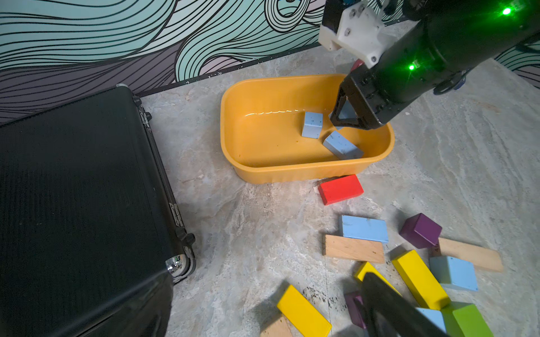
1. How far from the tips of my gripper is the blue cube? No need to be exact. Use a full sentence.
From the fingertips, the distance to the blue cube comes to 26 cm.
